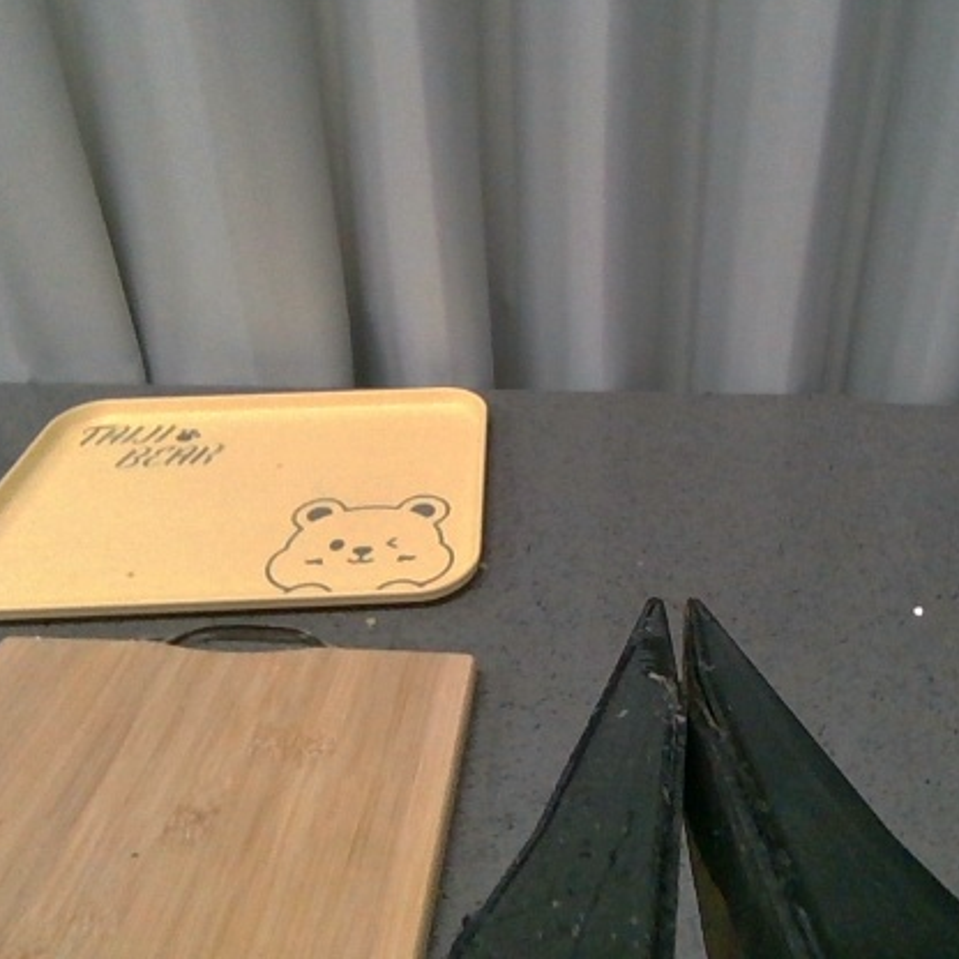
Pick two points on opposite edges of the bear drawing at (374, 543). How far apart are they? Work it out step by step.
Physical span ≈ 9.7 cm
Endpoints: (283, 546), (445, 542)
Span in the image = √((445 − 283)² + (546 − 542)²) = 162 px
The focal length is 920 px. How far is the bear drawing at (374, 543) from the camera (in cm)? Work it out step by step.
Distance from the camera = focal length × physical span ÷ span in the image = 920 × 9.7 ÷ 162 = 55.1 cm
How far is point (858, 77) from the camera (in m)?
0.613
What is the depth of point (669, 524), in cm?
56.5
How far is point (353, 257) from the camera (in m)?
0.691
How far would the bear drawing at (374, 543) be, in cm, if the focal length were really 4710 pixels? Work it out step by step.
Distance from the camera = focal length × physical span ÷ span in the image = 4710 × 9.7 ÷ 162 = 282.0 cm
